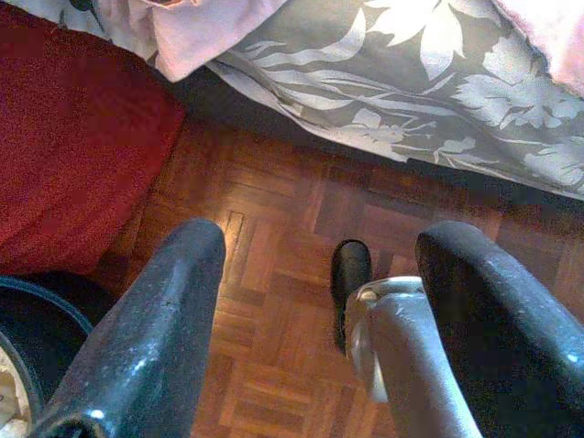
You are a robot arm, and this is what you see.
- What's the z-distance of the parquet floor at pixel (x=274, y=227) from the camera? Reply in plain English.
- The parquet floor at pixel (x=274, y=227) sits 660 mm from the camera.
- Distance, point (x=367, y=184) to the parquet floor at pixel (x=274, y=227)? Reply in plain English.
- The direct distance between point (x=367, y=184) and the parquet floor at pixel (x=274, y=227) works out to 182 mm.
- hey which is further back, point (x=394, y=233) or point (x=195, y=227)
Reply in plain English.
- Between point (x=394, y=233) and point (x=195, y=227), the greater distance from the camera belongs to point (x=394, y=233).
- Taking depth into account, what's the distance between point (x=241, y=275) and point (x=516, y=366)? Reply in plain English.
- Between point (x=241, y=275) and point (x=516, y=366), the distance is 620 mm.
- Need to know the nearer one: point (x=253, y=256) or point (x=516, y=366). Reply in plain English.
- Between point (x=253, y=256) and point (x=516, y=366), the one that comes first in depth is point (x=516, y=366).
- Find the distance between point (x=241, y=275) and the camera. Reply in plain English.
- The distance from the camera to point (x=241, y=275) is 663 mm.
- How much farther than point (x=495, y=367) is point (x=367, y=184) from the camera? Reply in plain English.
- The range offset of point (x=367, y=184) beyond point (x=495, y=367) is 590 mm.
